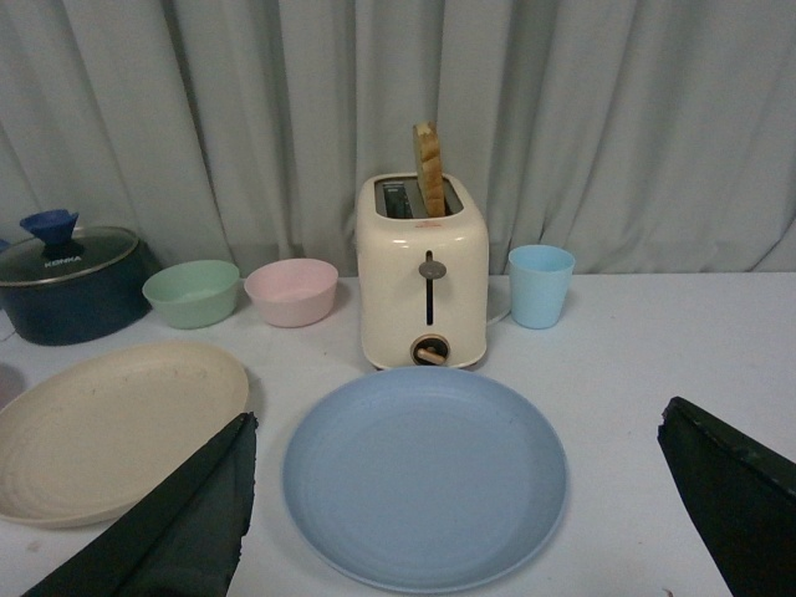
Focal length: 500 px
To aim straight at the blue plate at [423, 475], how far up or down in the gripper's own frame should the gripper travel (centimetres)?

Down by 25.7 cm.

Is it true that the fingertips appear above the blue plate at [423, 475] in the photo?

Yes.

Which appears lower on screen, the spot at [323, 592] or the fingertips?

The spot at [323, 592].

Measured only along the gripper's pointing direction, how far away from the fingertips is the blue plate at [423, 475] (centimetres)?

20.7 cm.

